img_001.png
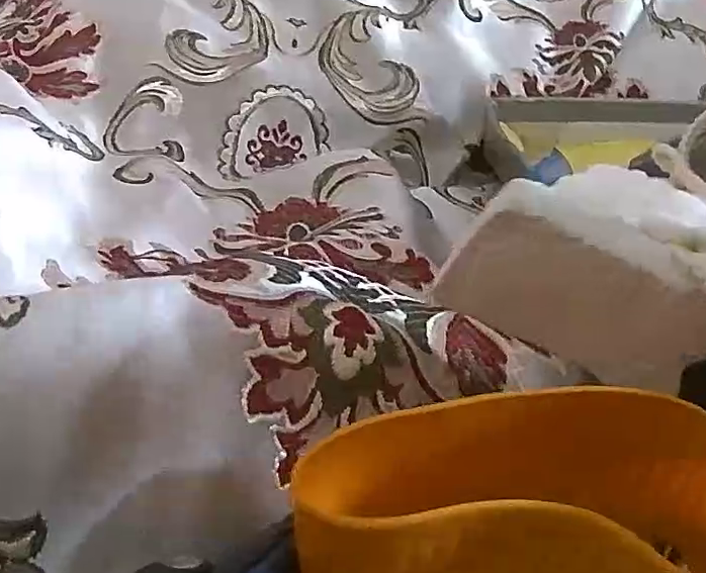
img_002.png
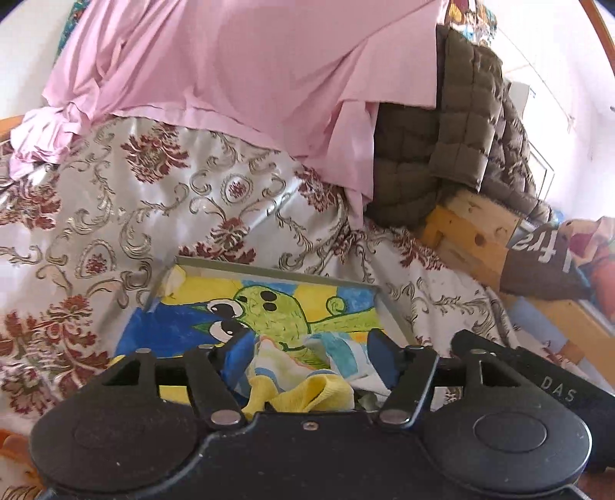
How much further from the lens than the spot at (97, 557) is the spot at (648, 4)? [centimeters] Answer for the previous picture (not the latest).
Along the optical axis, the spot at (648, 4) is offset behind the spot at (97, 557) by 41.4 centimeters.
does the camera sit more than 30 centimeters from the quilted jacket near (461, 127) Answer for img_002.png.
yes
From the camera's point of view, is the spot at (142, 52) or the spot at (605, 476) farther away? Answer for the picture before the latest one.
When the spot at (605, 476) and the spot at (142, 52) are compared by camera distance, the farther is the spot at (142, 52).
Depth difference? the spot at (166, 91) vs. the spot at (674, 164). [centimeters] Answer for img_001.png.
Along the depth axis, the spot at (166, 91) lies beyond the spot at (674, 164) by 13.3 centimeters.
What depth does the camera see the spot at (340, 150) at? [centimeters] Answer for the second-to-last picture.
The spot at (340, 150) has a depth from the camera of 41.6 centimeters.
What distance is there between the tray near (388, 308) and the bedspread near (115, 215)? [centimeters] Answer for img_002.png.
In the real scene, the tray near (388, 308) and the bedspread near (115, 215) are separated by 47.9 centimeters, point to point.
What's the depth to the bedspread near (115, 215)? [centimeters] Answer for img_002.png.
The distance from the camera to the bedspread near (115, 215) comes out to 38.9 centimeters.
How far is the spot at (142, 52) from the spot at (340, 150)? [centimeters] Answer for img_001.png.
The straight-line distance between the spot at (142, 52) and the spot at (340, 150) is 13.4 centimeters.
